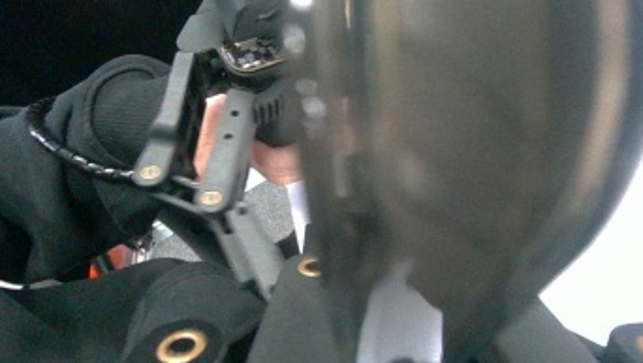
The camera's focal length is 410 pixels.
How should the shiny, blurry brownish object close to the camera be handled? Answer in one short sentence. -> Grip it gently and steadily so that it doesn't slip or get scratched.
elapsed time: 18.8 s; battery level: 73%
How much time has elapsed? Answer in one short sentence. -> The elapsed time is 18.8 s.
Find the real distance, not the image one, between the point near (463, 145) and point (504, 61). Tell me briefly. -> Straight line: 1.0 centimetres.
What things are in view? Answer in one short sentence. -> There is a blurry, shiny brownish object, a dark jointed mechanism with brass-coloured fittings, a black cable, and part of a person's hand and dark sleeve.
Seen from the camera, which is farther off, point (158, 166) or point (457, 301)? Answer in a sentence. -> Point (158, 166) lies farther out.
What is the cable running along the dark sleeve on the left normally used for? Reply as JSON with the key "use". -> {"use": "carrying power or signals between devices"}
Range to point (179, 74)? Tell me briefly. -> Depth: 15.5 centimetres.
